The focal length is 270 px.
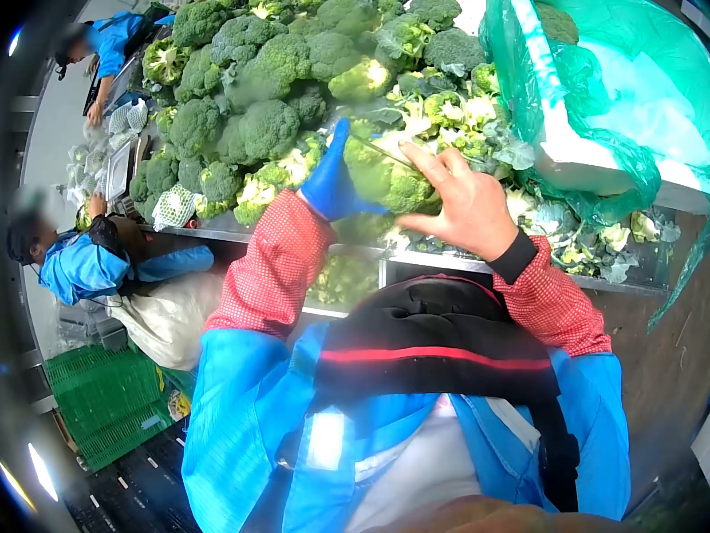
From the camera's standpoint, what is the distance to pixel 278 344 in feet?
0.99

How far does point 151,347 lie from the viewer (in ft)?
3.01

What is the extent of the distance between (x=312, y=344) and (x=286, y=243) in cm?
12.4

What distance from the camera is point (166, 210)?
25.96 inches

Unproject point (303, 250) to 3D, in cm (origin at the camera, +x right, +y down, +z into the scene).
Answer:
(-6.2, -1.9, 32.3)

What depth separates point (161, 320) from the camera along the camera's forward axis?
3.106ft

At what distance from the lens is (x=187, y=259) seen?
1.01 m

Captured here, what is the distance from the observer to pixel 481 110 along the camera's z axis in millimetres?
345

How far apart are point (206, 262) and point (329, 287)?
1.973 ft

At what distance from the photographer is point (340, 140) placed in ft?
0.98

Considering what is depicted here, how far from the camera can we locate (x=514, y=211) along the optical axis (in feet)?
1.32

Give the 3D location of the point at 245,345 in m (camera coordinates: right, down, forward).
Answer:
(-0.115, 0.083, 0.263)

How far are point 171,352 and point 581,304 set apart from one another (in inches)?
51.03

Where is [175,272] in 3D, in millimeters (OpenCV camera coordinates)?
(-781, 26, 999)

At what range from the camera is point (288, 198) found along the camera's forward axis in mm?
321
